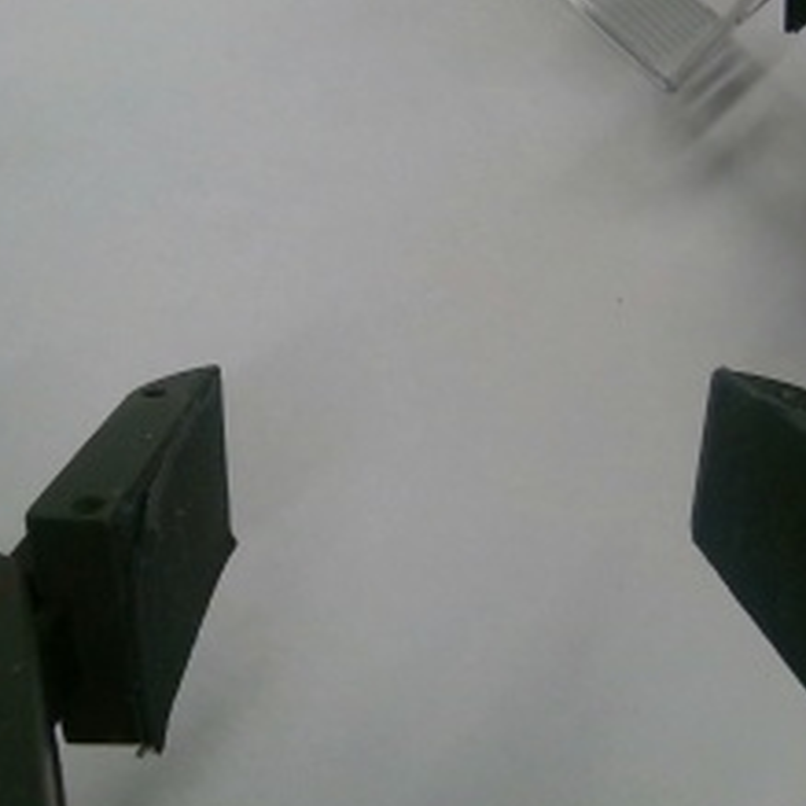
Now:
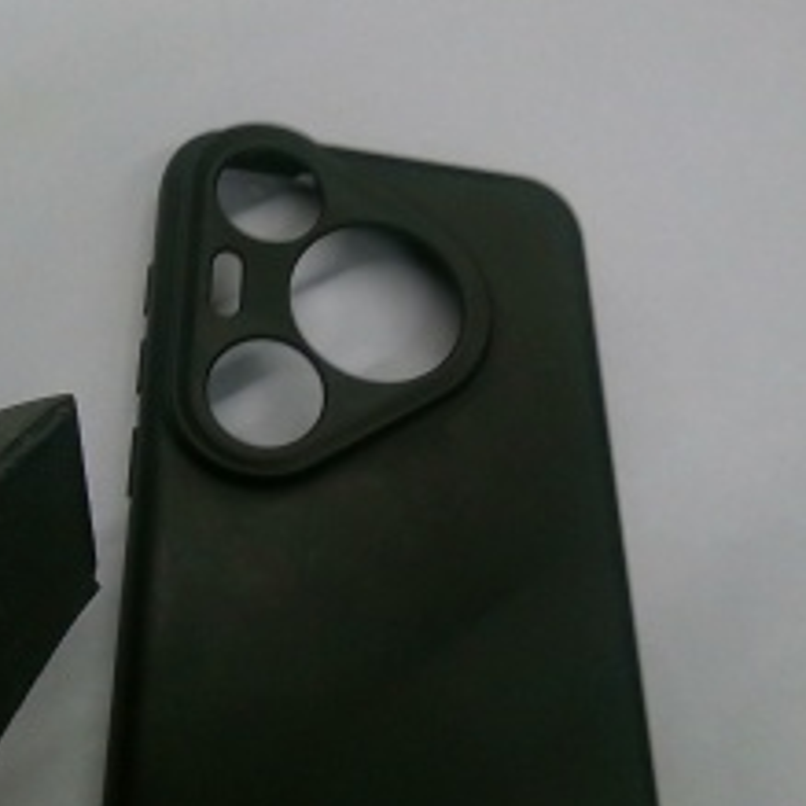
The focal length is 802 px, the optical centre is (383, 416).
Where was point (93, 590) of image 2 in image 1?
on the gripper
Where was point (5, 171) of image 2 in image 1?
out of view
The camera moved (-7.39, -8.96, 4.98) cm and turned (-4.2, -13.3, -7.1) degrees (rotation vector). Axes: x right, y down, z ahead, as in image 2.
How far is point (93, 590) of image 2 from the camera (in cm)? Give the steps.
In image 1: it moves with the camera, so can't triangulate
Depth by eye: about 11.0 cm
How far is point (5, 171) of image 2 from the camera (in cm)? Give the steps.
In image 1: out of view, so can't triangulate
Depth by eye: about 13.6 cm
